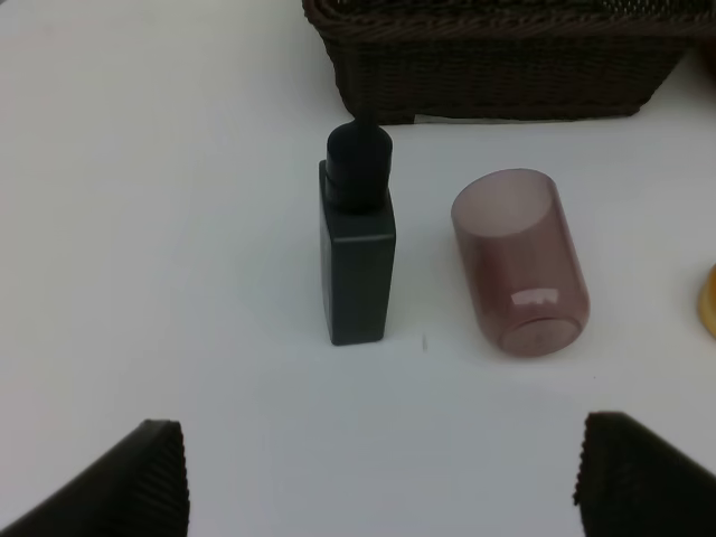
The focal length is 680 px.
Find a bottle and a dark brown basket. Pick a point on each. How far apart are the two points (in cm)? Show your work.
Bottle: at (356, 207), depth ≈ 32.3 cm
Dark brown basket: at (439, 58), depth ≈ 47.2 cm
Offset across the image ≈ 12.9 cm
Depth offset = 47.2 − 32.3 = 14.9 cm
Straight-line distance = √(offset across the image² + depth offset²) = √(12.9² + 14.9²) = 19.7 cm
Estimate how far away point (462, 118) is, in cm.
52.9
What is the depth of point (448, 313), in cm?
43.3
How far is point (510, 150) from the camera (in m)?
0.527
